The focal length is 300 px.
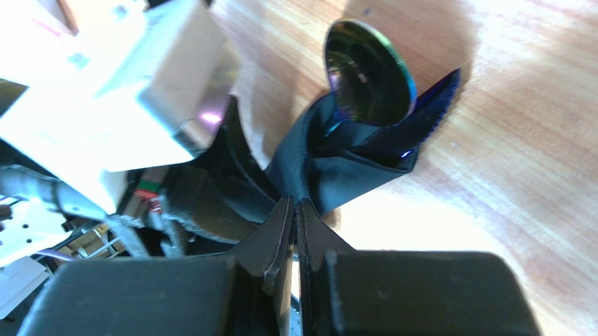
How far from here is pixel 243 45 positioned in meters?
0.16

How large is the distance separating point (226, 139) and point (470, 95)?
3.96 inches

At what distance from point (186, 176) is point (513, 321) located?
12.1 centimetres

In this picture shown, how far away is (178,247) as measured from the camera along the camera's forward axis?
147 millimetres

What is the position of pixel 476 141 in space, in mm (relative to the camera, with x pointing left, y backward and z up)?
(-62, -102, 9)

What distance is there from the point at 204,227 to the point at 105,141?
2.11 inches

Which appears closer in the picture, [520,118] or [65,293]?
[65,293]

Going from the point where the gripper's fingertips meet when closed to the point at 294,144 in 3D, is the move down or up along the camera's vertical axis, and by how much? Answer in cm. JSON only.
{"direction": "up", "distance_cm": 2.9}

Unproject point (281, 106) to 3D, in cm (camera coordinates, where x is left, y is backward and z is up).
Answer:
(0.8, -16.8, 3.4)

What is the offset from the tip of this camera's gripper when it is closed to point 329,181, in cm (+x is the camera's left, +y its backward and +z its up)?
(-1.8, -0.7, 1.0)

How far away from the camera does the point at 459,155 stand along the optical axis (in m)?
0.11

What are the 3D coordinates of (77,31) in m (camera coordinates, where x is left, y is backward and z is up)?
(0.269, -0.369, 0.168)

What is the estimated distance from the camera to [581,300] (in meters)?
0.11

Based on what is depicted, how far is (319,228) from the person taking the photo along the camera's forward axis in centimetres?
9.9

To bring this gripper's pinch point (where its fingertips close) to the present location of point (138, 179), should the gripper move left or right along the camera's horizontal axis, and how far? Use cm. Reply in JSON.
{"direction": "left", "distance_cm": 6.7}

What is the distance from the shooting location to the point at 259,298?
0.166 ft

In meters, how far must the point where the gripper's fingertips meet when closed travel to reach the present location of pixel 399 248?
0.07

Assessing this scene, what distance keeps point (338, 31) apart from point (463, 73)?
4.4 centimetres

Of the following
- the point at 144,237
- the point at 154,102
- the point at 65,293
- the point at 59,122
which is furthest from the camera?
the point at 144,237

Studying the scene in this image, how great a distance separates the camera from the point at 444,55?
9.4cm

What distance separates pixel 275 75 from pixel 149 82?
0.296 ft

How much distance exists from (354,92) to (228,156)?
0.226 ft

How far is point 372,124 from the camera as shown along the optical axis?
0.399 feet

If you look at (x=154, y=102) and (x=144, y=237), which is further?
(x=144, y=237)

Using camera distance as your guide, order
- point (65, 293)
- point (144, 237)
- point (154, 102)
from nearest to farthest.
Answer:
1. point (65, 293)
2. point (154, 102)
3. point (144, 237)

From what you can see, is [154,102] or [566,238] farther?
[566,238]

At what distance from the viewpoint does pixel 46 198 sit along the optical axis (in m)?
0.14
